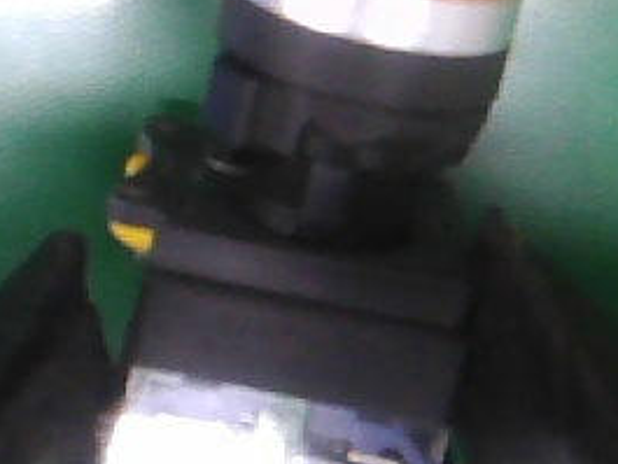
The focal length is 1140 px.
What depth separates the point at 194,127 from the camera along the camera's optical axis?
12.7 cm

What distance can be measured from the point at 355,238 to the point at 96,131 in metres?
0.043

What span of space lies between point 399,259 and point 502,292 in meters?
0.011

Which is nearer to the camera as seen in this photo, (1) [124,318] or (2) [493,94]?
(2) [493,94]

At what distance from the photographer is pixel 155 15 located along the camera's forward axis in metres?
0.136

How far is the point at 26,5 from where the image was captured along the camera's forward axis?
13.5cm

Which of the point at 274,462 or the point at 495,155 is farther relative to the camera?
the point at 495,155

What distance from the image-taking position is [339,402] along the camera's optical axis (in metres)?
0.115

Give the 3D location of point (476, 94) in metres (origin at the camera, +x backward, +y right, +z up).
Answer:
(-0.109, 0.016, 0.013)

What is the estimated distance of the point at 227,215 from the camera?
4.40 inches

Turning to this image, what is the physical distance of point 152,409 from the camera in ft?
0.380

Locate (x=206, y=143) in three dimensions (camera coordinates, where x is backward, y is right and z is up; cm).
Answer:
(-11.6, -1.0, 0.9)

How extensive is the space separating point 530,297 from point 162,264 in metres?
0.035

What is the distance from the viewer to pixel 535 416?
0.338ft

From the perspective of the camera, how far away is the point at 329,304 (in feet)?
0.366

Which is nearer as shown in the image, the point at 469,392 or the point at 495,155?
the point at 469,392

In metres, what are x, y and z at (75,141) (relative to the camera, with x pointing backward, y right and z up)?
(-0.140, -0.029, 0.011)

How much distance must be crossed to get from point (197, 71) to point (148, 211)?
33mm

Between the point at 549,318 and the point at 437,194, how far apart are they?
0.027 metres

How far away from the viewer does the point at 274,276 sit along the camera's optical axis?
0.110 metres
